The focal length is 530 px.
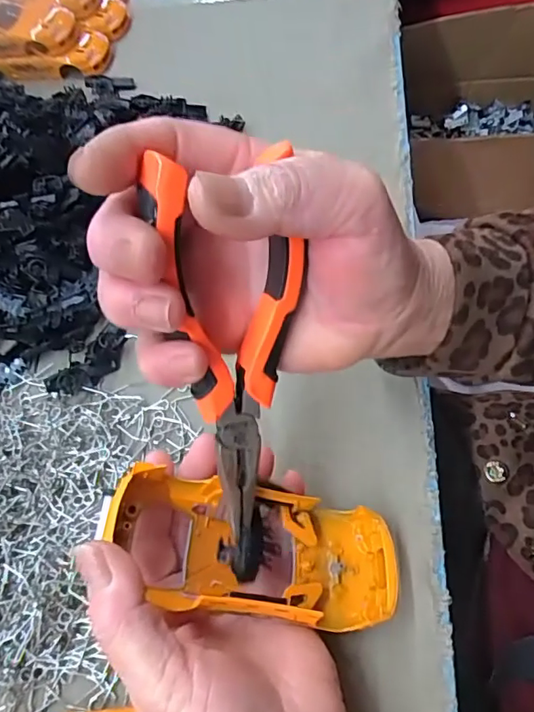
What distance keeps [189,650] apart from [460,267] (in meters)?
0.180

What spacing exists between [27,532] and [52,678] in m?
0.069

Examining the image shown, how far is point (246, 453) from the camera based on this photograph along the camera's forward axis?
8.39 inches

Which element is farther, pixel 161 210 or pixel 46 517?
pixel 46 517

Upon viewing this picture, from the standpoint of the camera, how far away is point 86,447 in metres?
0.300

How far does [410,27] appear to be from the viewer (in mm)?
865

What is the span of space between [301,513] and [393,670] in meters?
0.080

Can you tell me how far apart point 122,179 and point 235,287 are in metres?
0.060

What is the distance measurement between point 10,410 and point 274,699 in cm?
22.0

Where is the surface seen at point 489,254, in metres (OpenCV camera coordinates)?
(0.096, -0.044, 0.229)

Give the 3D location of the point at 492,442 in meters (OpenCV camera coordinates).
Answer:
(0.163, 0.063, 0.382)

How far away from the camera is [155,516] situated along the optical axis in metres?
0.240

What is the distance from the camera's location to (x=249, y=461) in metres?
0.215

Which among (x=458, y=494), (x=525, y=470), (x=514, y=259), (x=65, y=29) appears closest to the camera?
(x=514, y=259)

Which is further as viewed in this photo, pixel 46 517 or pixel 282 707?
pixel 46 517

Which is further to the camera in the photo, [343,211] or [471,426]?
[471,426]

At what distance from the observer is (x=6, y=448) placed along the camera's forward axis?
0.297 metres

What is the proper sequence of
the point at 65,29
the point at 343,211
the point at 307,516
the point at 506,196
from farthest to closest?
1. the point at 506,196
2. the point at 65,29
3. the point at 307,516
4. the point at 343,211

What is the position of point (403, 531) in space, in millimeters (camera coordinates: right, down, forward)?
(69, 89, 268)

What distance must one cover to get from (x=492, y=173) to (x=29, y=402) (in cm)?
68.2

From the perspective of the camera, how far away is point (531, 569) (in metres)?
0.303

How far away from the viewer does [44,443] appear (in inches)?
11.79

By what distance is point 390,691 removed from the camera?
0.238m
